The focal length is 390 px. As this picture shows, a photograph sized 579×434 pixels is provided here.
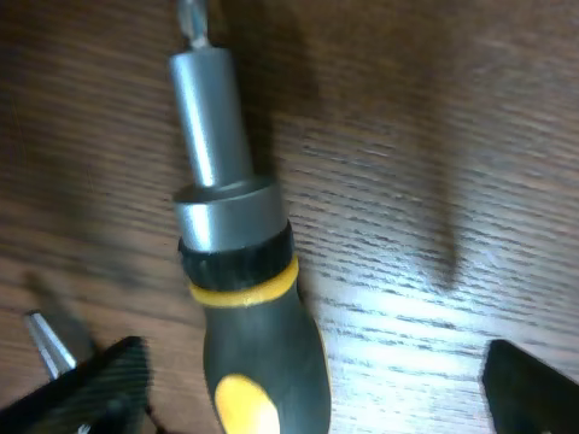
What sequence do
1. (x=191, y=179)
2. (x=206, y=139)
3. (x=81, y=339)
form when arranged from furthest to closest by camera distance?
(x=81, y=339)
(x=191, y=179)
(x=206, y=139)

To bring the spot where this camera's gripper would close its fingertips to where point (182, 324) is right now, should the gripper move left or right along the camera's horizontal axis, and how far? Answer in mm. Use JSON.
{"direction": "left", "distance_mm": 37}

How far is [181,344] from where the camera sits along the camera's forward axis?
0.12 meters

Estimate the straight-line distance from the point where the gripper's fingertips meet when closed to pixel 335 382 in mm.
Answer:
37

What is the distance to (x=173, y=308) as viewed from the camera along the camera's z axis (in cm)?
11.4

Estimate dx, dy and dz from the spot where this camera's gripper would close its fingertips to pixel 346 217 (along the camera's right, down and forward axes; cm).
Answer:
(0.9, -3.4, 0.4)

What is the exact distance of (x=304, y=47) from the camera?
0.265 feet

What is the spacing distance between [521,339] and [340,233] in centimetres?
6.8

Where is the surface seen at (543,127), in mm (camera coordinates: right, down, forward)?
(58, -21, 85)

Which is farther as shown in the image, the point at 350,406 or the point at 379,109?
the point at 350,406

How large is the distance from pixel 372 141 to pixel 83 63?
0.06m

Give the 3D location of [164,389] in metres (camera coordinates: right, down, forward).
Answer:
(-0.040, 0.056, 0.130)

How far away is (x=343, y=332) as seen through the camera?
11.5cm

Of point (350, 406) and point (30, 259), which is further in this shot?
point (350, 406)

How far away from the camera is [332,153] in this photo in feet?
0.30

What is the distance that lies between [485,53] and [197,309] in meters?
0.10

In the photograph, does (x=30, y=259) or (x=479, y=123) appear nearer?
(x=479, y=123)

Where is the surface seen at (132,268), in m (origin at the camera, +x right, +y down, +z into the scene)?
(-0.042, 0.014, 0.108)

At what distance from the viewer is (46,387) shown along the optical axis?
0.07 meters

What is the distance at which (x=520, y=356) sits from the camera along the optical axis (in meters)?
0.08

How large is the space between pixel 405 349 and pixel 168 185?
8.3 centimetres

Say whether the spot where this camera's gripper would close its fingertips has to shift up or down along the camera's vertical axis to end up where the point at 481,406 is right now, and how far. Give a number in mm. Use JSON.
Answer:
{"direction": "down", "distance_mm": 30}

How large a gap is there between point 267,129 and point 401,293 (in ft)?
0.19

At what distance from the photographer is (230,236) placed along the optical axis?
0.07 meters

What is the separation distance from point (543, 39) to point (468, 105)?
1.9cm

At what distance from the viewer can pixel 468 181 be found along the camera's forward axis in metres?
0.09

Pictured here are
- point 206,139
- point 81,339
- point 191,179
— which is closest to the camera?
point 206,139
